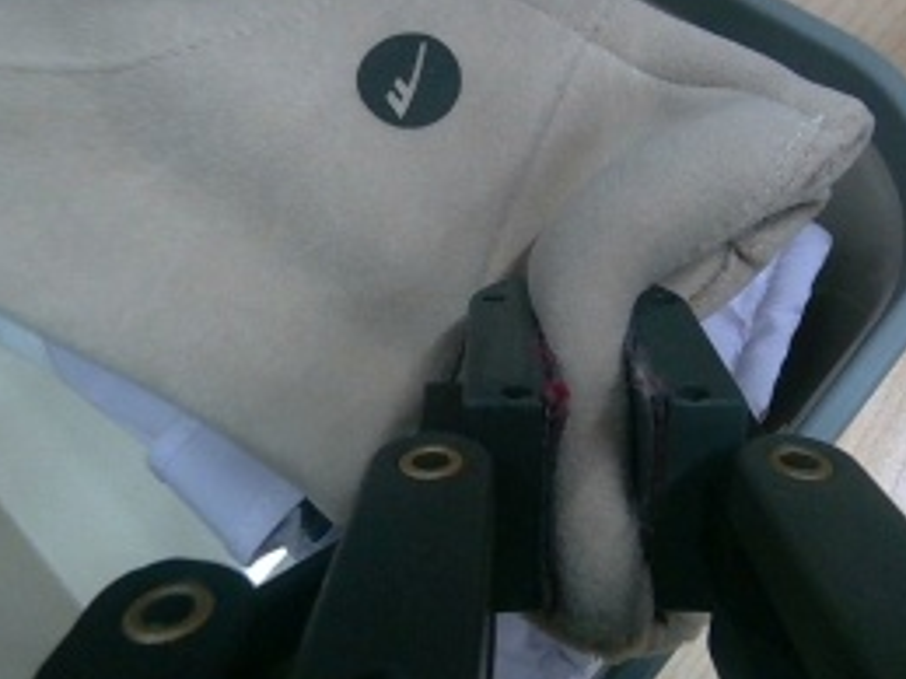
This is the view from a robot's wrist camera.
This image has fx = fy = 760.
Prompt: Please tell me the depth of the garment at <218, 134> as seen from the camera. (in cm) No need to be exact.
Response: It's about 11 cm away.

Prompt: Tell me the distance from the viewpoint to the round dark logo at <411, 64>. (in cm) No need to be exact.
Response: Maybe 12 cm.

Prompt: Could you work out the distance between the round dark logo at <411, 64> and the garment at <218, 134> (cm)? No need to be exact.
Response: Estimated: 3 cm.

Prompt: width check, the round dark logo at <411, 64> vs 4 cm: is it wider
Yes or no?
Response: No

